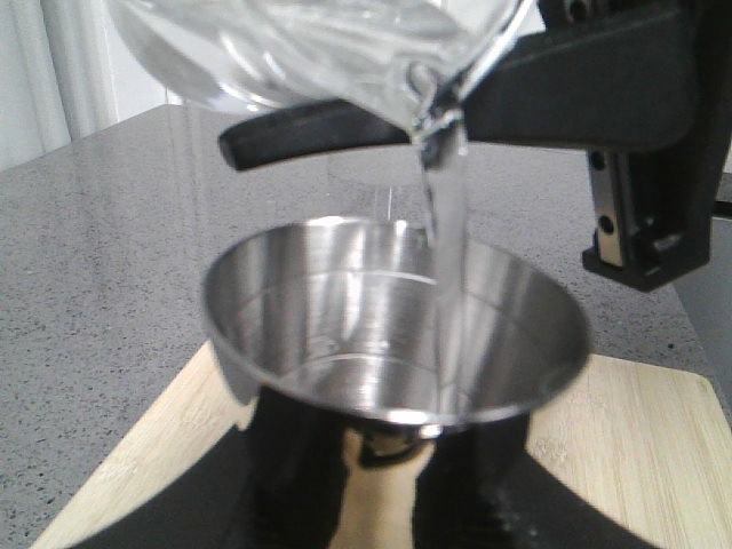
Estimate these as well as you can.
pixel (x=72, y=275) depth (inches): 16.1
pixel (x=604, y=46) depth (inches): 3.2
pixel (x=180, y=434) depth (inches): 10.2
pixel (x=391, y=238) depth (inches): 5.5
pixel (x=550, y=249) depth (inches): 19.3
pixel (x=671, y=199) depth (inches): 4.3
